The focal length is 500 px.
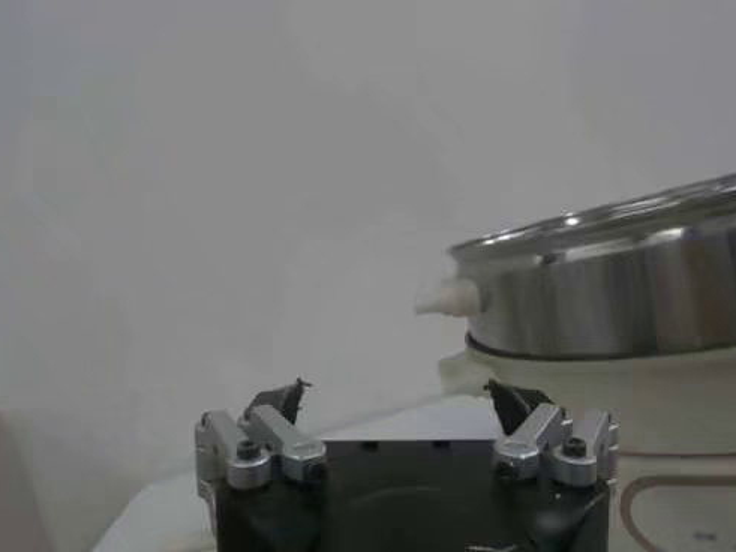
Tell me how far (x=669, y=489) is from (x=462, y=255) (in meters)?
0.178

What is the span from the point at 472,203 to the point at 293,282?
276mm

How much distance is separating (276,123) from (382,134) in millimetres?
141

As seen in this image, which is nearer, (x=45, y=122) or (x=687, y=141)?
(x=45, y=122)

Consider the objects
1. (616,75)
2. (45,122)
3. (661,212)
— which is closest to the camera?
(661,212)

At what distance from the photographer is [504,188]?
0.713m

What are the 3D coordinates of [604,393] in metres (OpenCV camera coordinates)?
(0.126, 0.063, 0.261)

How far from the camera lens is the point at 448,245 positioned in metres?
0.700

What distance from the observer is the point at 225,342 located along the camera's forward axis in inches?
25.29

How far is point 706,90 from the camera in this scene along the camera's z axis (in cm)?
78.3

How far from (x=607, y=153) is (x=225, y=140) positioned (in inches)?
21.93

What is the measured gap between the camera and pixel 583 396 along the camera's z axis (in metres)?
0.269

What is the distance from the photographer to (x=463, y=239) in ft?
2.312

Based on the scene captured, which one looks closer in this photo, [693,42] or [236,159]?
[236,159]

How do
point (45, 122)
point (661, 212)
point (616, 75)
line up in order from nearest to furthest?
1. point (661, 212)
2. point (45, 122)
3. point (616, 75)

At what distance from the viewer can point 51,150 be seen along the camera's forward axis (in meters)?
0.583

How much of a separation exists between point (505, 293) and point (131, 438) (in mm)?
543

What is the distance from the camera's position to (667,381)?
242 millimetres

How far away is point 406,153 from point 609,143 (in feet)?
1.059

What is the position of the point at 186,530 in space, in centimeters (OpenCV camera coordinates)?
(-18.5, 25.9, 49.8)

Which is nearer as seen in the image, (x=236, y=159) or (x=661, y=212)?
(x=661, y=212)

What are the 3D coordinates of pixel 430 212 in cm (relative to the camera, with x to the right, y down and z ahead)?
(8.8, -8.8, 69.0)

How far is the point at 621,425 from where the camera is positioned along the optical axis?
260mm
